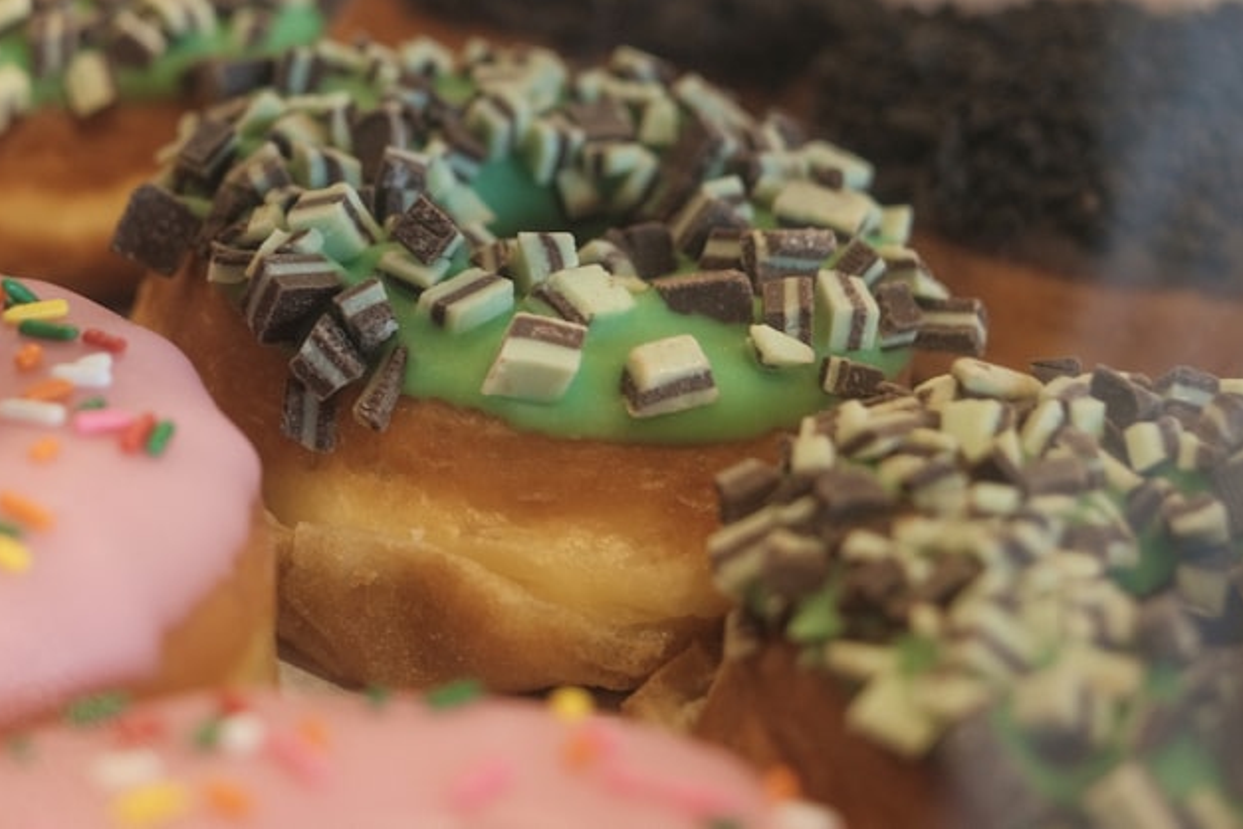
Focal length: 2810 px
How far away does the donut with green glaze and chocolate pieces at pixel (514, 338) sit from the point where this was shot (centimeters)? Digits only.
31.7
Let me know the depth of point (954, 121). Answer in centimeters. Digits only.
37.4
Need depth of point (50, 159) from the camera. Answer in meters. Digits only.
0.377
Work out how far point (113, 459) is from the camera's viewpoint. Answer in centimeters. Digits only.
29.5
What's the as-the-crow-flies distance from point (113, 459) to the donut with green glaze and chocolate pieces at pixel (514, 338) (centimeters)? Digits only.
4.9
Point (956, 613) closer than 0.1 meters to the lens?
no
